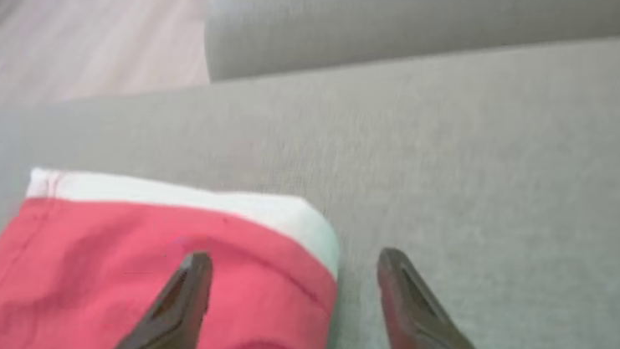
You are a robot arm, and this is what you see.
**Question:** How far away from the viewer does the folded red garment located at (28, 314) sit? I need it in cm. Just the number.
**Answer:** 14.2

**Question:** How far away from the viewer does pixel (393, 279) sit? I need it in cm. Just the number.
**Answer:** 9.7

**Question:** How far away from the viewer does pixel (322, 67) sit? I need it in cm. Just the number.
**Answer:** 46.6

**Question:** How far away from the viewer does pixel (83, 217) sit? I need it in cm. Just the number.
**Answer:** 16.5

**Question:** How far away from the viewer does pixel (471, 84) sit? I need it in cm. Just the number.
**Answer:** 25.2

